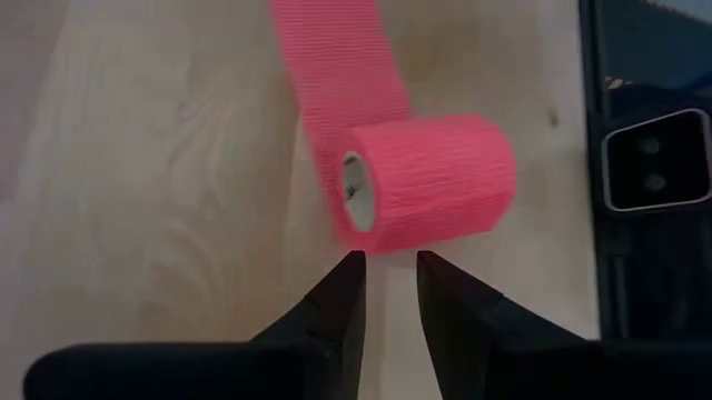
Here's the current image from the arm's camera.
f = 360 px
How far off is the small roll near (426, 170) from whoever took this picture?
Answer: 11.3 centimetres
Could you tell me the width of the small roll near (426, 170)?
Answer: 4.2 centimetres
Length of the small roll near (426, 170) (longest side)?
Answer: 6.1 centimetres
